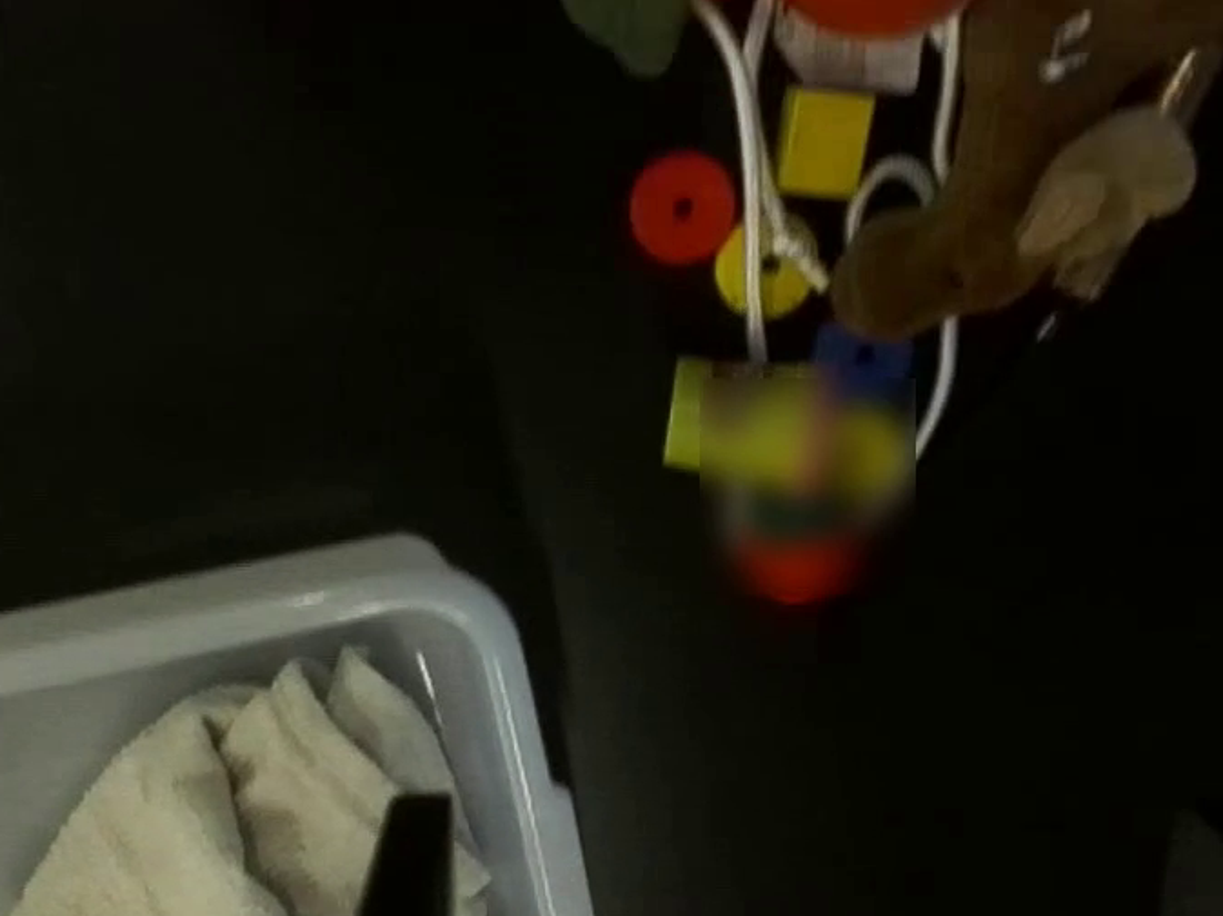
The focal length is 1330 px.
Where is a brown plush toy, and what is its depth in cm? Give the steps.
Position in the image: (1060, 51)
Opposite edges: (964, 93), (1165, 213)
Apparent span = √((1165 - 964)² + (213 - 93)²) = 234 px
Actual span ≈ 7.9 cm
Depth = focal length · actual span / apparent span = 1330 · 7.9 / 234 = 44.9 cm
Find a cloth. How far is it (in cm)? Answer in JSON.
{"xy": [213, 846], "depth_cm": 46.3}
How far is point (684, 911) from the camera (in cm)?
61.2
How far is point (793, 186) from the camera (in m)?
0.458
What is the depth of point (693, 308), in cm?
47.7
